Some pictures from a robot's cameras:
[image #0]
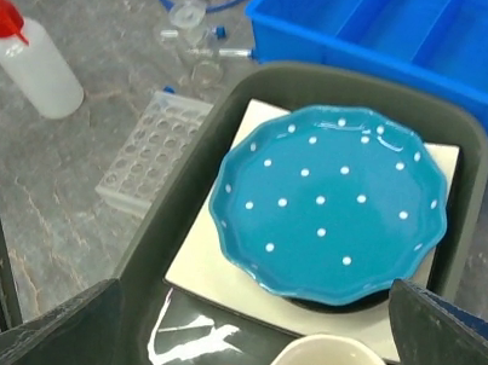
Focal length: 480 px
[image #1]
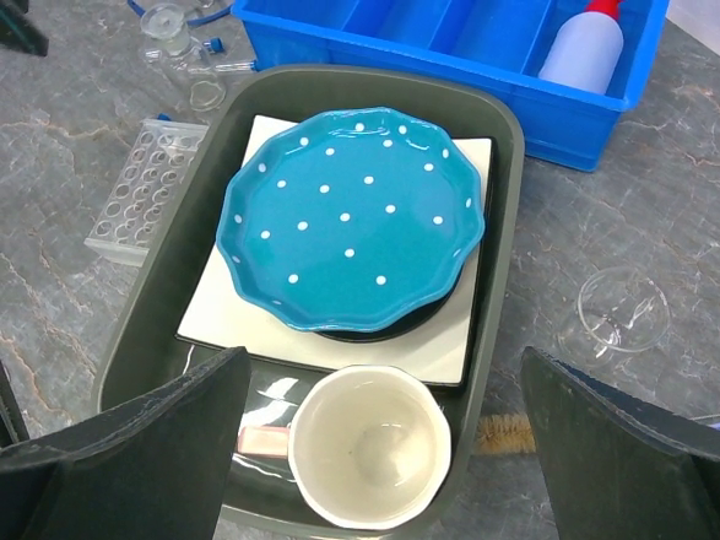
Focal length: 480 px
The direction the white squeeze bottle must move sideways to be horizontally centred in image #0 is right.
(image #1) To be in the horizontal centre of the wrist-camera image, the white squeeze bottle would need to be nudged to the left.
